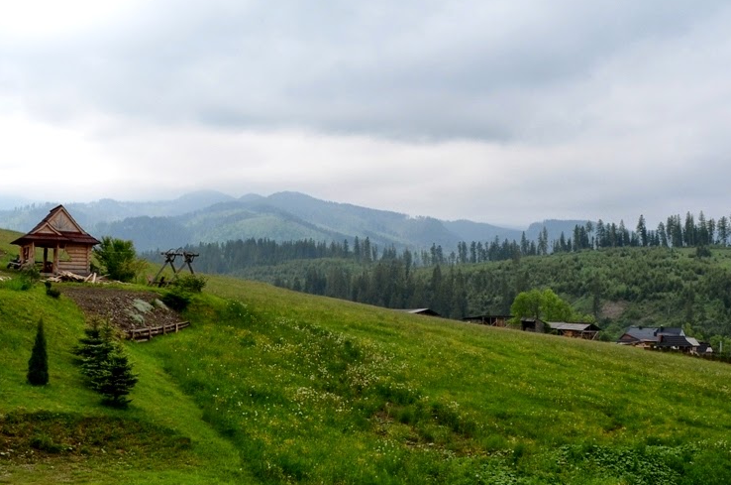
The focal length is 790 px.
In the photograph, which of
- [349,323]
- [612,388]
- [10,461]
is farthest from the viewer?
[349,323]

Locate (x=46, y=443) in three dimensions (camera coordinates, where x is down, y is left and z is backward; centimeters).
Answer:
(577, 920, -2334)

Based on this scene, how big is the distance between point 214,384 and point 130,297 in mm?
14159

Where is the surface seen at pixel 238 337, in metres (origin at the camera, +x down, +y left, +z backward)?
(5.15, 6.92, -43.53)

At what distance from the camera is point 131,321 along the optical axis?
41252mm

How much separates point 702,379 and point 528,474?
1425 inches

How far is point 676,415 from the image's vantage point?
4282cm

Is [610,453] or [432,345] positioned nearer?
[610,453]

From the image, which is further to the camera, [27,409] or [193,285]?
[193,285]

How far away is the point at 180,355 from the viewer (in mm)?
37921

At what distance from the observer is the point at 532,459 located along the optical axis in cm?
3120

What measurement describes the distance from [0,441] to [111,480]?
12.1ft

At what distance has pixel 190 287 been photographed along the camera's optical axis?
51463mm

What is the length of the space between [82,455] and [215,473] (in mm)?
3854

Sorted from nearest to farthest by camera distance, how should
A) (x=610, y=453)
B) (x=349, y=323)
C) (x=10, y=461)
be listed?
(x=10, y=461) < (x=610, y=453) < (x=349, y=323)

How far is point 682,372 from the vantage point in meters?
63.0

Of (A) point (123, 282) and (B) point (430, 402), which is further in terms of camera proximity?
(A) point (123, 282)

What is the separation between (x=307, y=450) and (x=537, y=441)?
1175 centimetres

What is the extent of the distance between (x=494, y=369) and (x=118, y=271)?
27600 mm

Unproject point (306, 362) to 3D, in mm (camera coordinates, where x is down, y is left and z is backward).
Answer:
(6113, 3001, -40890)

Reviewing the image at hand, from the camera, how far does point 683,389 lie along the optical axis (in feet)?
171

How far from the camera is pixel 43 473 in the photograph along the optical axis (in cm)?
2157

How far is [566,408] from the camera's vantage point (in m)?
41.1
